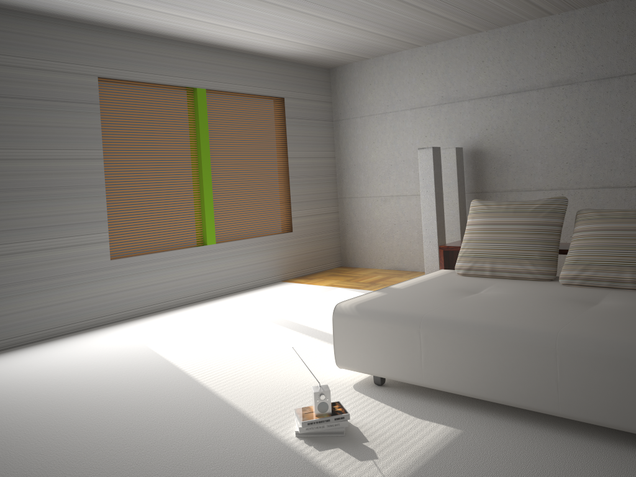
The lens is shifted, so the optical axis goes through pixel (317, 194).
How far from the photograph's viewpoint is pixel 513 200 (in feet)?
22.5

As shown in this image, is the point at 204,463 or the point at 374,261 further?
the point at 374,261

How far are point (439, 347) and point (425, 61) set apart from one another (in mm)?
5239

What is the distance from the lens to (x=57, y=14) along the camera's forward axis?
17.6ft

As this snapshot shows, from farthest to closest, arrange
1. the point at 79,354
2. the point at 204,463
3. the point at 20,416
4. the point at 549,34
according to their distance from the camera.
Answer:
the point at 549,34 > the point at 79,354 > the point at 20,416 > the point at 204,463

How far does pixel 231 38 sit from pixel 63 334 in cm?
377

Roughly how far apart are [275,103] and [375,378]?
5.24 metres

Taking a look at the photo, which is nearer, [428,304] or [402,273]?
[428,304]

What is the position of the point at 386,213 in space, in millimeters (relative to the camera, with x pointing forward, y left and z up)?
(8127, -1016, -278)

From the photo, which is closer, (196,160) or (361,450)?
(361,450)

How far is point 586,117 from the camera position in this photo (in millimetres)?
6269

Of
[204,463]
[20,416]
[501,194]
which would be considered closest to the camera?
[204,463]

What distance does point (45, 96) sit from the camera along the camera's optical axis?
210 inches

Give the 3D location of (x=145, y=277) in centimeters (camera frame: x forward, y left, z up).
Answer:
(609, 191, -92)

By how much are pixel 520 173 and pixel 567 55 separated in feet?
4.82

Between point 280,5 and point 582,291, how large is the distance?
3812 mm

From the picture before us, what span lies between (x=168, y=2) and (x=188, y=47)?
1.44 metres

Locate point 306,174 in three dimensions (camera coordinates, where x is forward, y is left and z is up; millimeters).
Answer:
(8173, 171, 303)

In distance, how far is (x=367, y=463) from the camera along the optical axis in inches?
102

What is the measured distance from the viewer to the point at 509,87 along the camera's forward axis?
683 centimetres

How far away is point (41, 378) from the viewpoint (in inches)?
163

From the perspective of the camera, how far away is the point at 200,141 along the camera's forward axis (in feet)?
22.1

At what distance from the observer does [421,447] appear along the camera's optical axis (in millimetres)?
2719
